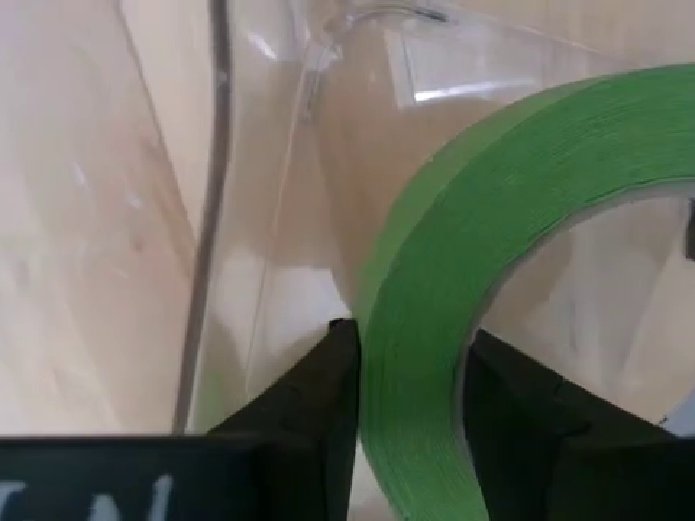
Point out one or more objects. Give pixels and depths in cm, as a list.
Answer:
- green tape roll [553, 188]: 8.2 cm

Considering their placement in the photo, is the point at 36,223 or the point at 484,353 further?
the point at 36,223

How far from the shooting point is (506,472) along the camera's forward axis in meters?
0.07

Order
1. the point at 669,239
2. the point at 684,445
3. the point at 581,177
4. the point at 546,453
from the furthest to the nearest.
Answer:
the point at 669,239, the point at 581,177, the point at 546,453, the point at 684,445

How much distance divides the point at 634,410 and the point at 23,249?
0.24 m

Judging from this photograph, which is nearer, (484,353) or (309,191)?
(484,353)

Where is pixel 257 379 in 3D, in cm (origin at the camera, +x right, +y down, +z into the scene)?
(-3.3, 4.4, 17.2)

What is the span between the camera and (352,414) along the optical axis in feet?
0.28

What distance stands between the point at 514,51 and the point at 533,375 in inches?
4.66

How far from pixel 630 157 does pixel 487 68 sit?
84 mm

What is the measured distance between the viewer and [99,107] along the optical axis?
0.14m

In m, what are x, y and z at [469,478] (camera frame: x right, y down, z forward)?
(0.026, 0.046, 0.097)

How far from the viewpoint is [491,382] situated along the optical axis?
0.08 m

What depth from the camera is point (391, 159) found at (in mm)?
156

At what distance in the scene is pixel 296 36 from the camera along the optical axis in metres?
0.14

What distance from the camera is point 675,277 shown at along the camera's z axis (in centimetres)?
18.2

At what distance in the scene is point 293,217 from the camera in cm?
15.8

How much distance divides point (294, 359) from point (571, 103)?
0.415 ft
